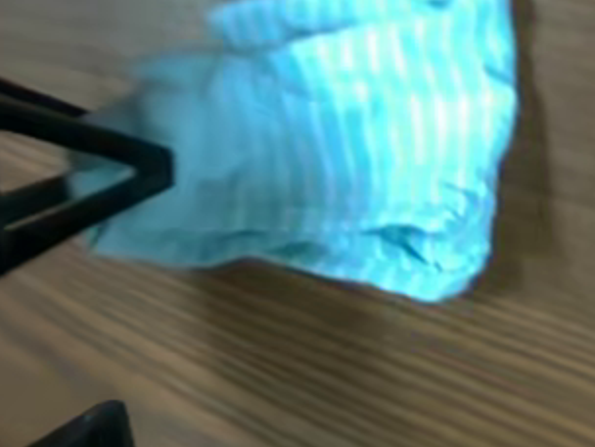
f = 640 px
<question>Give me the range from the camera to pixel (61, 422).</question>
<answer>About 42.0 centimetres</answer>
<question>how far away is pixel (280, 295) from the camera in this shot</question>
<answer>About 32.1 centimetres</answer>
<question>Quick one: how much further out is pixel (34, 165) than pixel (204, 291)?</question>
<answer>About 5.2 centimetres</answer>
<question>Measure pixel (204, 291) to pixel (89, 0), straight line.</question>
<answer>About 16.7 centimetres</answer>
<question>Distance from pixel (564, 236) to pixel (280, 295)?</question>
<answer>About 14.1 centimetres</answer>
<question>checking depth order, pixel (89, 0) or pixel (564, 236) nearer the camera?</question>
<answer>Pixel (564, 236)</answer>
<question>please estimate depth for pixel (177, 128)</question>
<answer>About 27.3 centimetres</answer>
